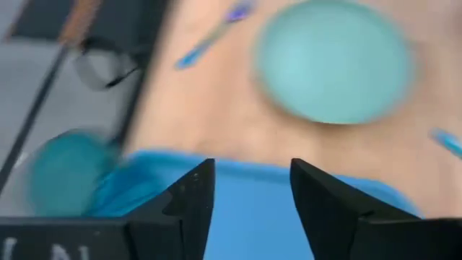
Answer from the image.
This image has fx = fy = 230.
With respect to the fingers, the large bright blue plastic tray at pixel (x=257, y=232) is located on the right.
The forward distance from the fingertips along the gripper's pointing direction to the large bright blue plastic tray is 16.6 cm.
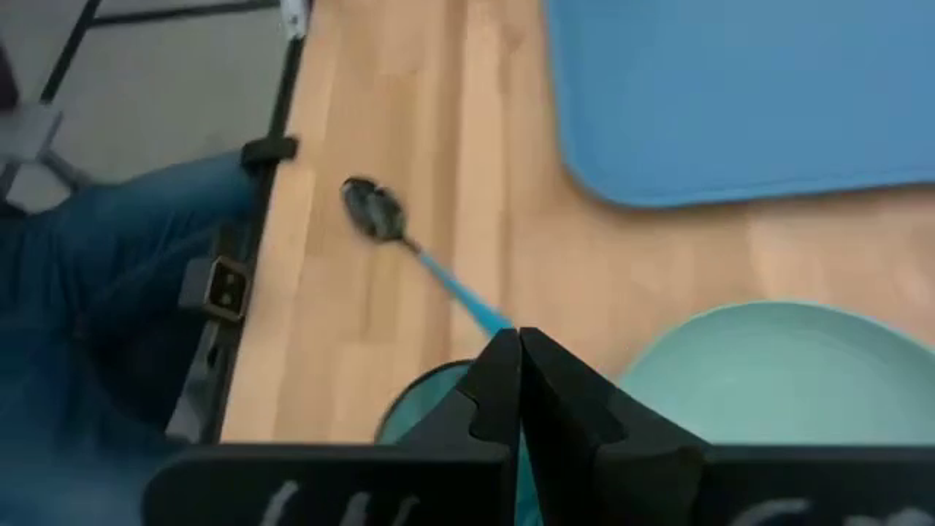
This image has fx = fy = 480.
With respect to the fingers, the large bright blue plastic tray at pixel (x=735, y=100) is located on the right.
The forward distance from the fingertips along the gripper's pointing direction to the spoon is 28.2 cm.
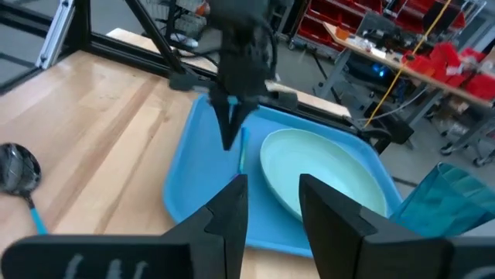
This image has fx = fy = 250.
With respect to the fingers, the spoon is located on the left.
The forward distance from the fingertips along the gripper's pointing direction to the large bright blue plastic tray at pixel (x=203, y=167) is 26.3 cm.
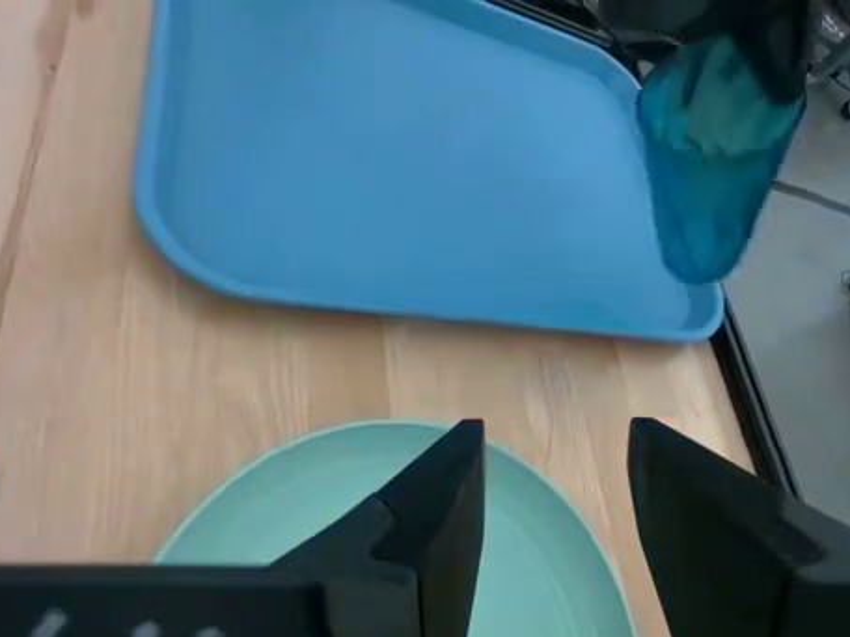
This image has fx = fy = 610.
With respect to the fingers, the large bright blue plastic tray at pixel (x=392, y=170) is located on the left.
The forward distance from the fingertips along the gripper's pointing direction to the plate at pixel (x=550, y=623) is 14.7 cm.
